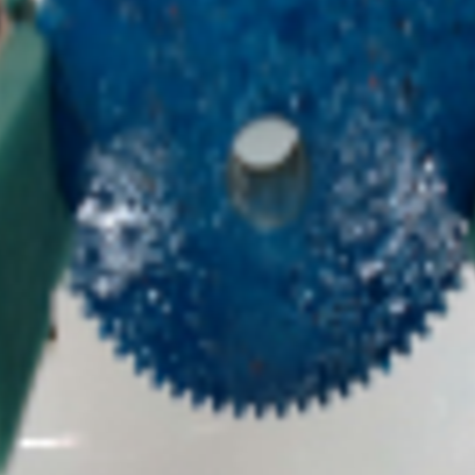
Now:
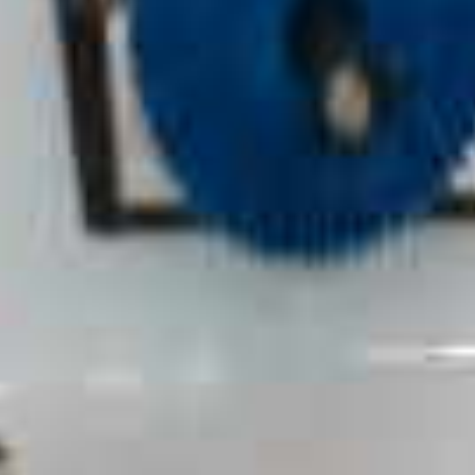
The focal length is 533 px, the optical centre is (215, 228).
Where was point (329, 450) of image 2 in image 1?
[351, 425]
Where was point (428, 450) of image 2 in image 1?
[448, 416]
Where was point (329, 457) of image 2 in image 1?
[351, 433]
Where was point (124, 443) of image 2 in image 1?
[140, 438]
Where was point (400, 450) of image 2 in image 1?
[421, 419]
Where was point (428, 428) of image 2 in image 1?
[447, 394]
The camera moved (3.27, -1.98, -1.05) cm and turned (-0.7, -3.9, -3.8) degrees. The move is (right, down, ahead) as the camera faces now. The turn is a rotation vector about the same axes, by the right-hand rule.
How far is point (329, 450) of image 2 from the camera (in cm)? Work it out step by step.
In image 1: (351, 425)
Lens distortion: too large to triangulate
Depth by eye: about 40.9 cm
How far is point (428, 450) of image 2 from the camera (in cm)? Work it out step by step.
In image 1: (448, 416)
Lens distortion: too large to triangulate
Depth by eye: about 40.4 cm
